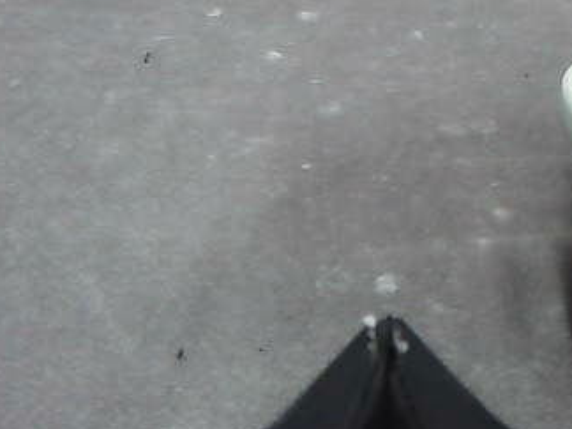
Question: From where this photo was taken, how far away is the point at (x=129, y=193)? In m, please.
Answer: 0.379

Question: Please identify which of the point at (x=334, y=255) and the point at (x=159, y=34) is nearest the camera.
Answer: point at (x=334, y=255)

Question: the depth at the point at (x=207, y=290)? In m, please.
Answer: 0.322

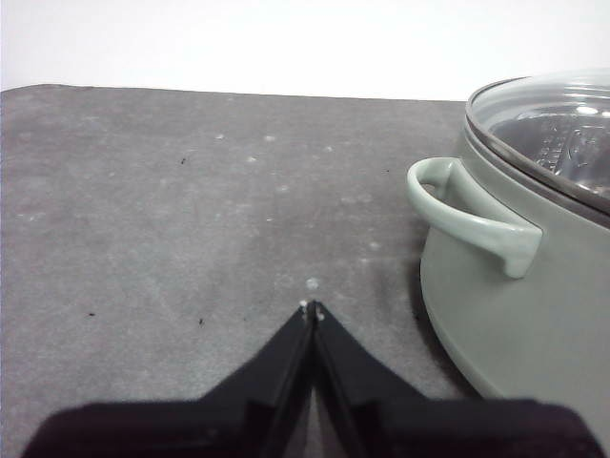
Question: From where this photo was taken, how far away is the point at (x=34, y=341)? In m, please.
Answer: 0.266

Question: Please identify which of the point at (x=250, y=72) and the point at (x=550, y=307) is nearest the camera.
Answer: point at (x=550, y=307)

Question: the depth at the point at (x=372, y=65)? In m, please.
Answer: 0.702

